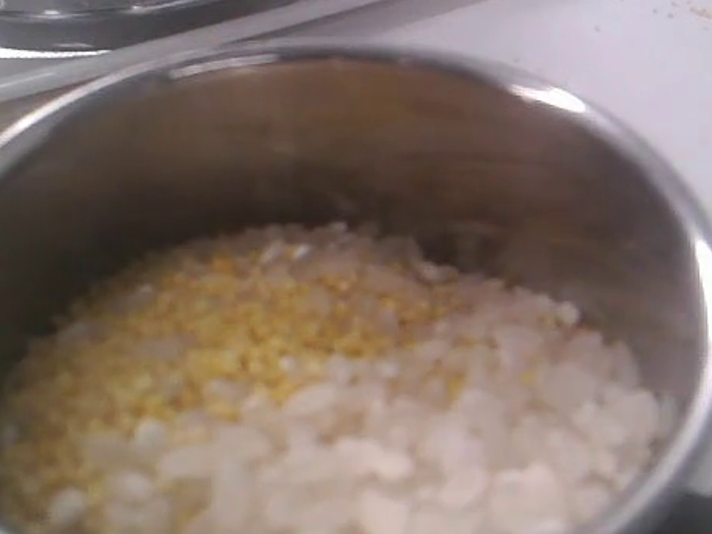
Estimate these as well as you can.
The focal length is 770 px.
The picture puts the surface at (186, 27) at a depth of 26cm.
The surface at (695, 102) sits 22cm from the camera.
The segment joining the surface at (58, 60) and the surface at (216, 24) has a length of 5cm.
